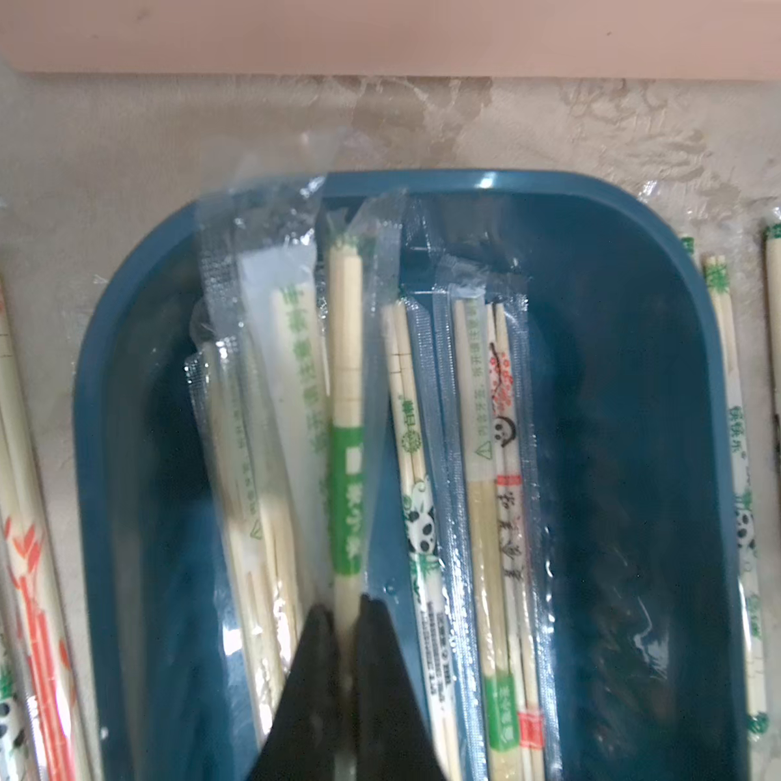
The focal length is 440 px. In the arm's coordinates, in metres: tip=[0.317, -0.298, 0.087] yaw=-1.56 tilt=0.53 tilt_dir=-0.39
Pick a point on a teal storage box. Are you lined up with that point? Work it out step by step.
Teal storage box: at (642, 473)
Spot straight below the gripper: (314, 537)
Gap right in the image ≈ 0.102 m
Gap up in the image ≈ 0.023 m
Image right, in the arm's axes = (cos(yaw), sin(yaw)) = (cos(-1.56), sin(-1.56)) = (0.011, -1.000)
Image up, in the arm's axes = (-sin(yaw), cos(yaw)) = (1.000, 0.011)
Move = gap right × image right + gap up × image up = 0.102 × (0.011, -1.000) + 0.023 × (1.000, 0.011) = (0.024, -0.102) m
Target = tip + move = (0.317, -0.298) + (0.024, -0.102) = (0.341, -0.400) m
Length of the move = √(0.024² + (-0.102)²) = 0.105 m
Lined up (within 0.02 m)? 0.105 ≥ 0.02, so no
